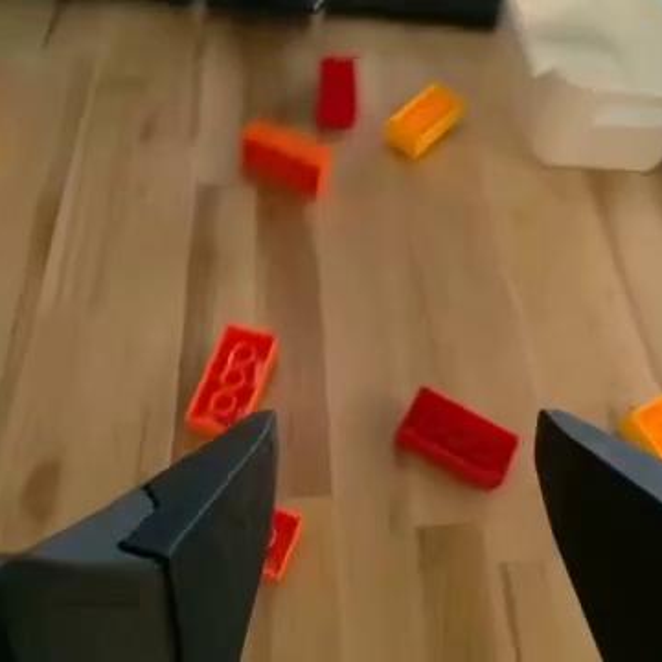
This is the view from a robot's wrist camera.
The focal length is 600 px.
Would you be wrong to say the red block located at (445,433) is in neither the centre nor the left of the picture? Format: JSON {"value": "no"}
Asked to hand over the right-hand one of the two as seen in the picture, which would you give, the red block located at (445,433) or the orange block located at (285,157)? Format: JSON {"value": "the red block"}
